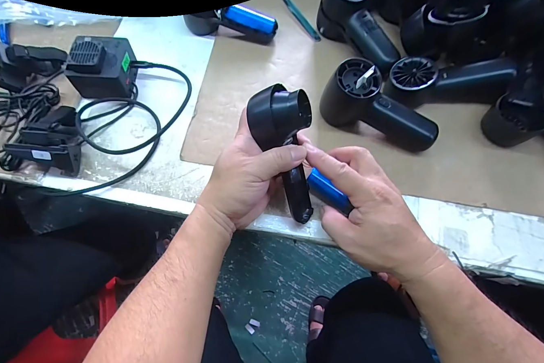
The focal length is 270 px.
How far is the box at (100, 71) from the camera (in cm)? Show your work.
Endpoints: (64, 71), (137, 71)
Actual size: about 10.5 cm
Size in pixels = 137 - 64 = 73 px
Distance = focal length * actual size / size in pixels = 270 * 10.5 / 73 = 38.8 cm
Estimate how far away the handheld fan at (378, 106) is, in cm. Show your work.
Endpoints: (322, 93), (438, 131)
Actual size: about 15.7 cm
Size in pixels = sqrt((438 - 322)^2 + (131 - 93)^2) = 122 px
Distance = focal length * actual size / size in pixels = 270 * 15.7 / 122 = 34.7 cm
